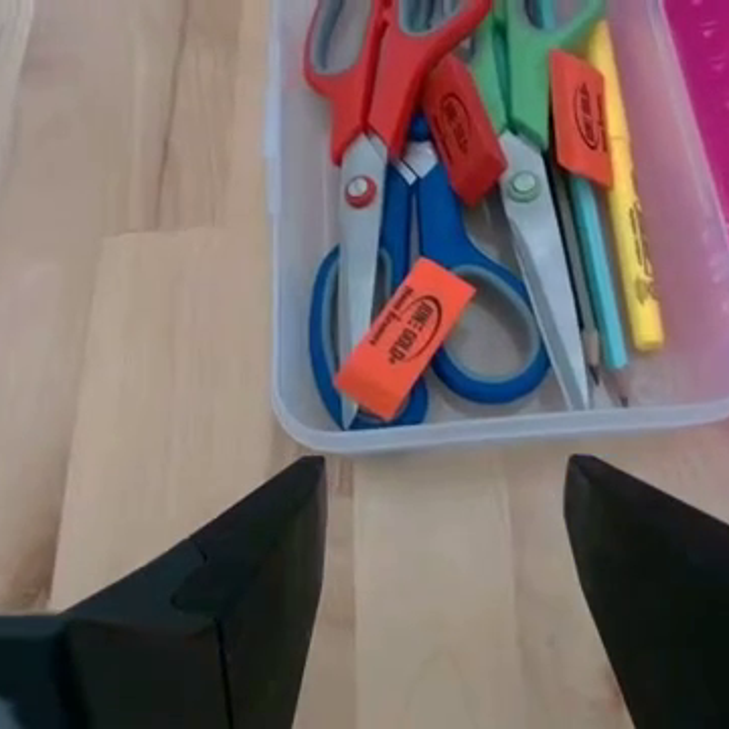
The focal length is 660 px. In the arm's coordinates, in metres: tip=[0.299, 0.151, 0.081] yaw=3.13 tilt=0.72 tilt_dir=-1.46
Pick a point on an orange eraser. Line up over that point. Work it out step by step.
Orange eraser: at (375, 377)
Spot straight below the gripper: (451, 539)
Offset right in the image: about -0.019 m
Offset up in the image: about 0.043 m
Image right, in the arm's axes = (cos(yaw), sin(yaw)) = (cos(3.13), sin(3.13)) = (-1.000, 0.012)
Image up, in the arm's axes = (-sin(yaw), cos(yaw)) = (-0.012, -1.000)
Move = offset right * image right + offset up * image up = -0.019 * (-1.000, 0.012) + 0.043 * (-0.012, -1.000) = (0.018, -0.043) m
New position = tip + move = (0.299, 0.151) + (0.018, -0.043) = (0.317, 0.108) m
Distance to move = sqrt(0.018^2 + (-0.043)^2) = 0.047 m
Lined up before the move (within 0.02 m)? 0.047 >= 0.02, so no
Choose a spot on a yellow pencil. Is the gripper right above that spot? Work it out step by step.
Yellow pencil: at (624, 195)
Spot straight below the gripper: (451, 539)
Offset right in the image: about 0.062 m
Offset up in the image: about 0.111 m
Image right, in the arm's axes = (cos(yaw), sin(yaw)) = (cos(3.13), sin(3.13)) = (-1.000, 0.012)
Image up, in the arm's axes = (-sin(yaw), cos(yaw)) = (-0.012, -1.000)
Move = offset right * image right + offset up * image up = 0.062 * (-1.000, 0.012) + 0.111 * (-0.012, -1.000) = (-0.063, -0.110) m
New position = tip + move = (0.299, 0.151) + (-0.063, -0.110) = (0.236, 0.041) m
Distance to move = sqrt((-0.063)^2 + (-0.110)^2) = 0.127 m
Lined up (within 0.02 m)? 0.127 >= 0.02, so no
